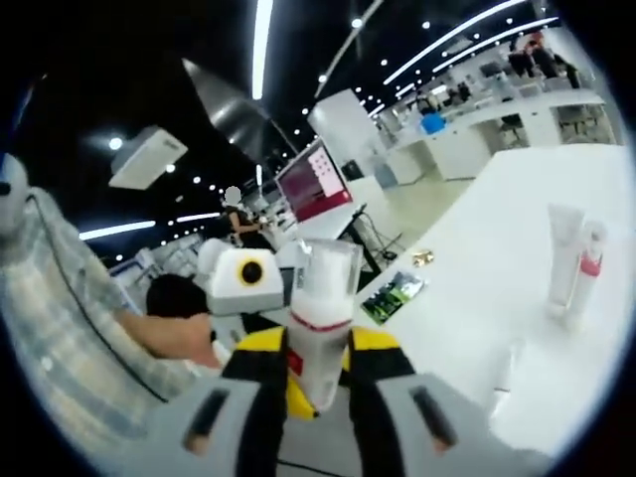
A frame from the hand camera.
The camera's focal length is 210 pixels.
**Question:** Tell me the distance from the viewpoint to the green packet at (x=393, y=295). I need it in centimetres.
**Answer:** 46.8cm

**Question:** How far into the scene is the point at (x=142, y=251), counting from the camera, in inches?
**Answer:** 152.6in

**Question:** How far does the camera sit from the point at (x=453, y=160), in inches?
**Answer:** 87.8in

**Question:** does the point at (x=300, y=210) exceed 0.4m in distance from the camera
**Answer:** yes

